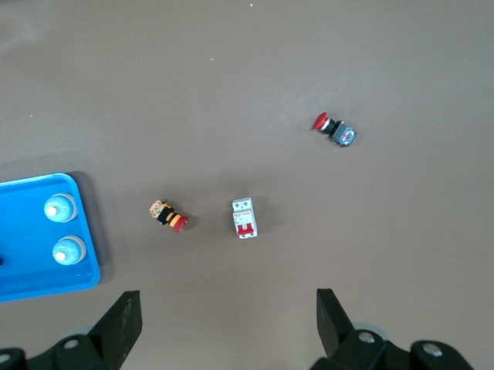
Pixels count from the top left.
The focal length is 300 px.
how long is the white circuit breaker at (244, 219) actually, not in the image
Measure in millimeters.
76
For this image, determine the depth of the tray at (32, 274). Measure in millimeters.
691
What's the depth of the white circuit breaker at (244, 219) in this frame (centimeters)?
57.7
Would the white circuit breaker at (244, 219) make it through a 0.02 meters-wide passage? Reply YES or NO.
NO
